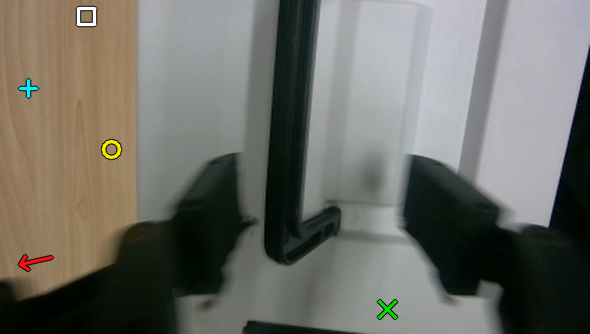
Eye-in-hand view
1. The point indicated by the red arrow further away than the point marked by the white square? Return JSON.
{"answer": true}
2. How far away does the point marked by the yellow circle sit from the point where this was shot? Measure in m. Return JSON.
{"answer_m": 0.278}
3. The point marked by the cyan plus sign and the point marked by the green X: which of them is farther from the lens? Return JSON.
{"answer": "point marked by the cyan plus sign"}
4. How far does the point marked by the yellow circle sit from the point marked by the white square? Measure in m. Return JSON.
{"answer_m": 0.118}
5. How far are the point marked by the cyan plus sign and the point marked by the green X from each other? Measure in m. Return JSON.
{"answer_m": 0.347}
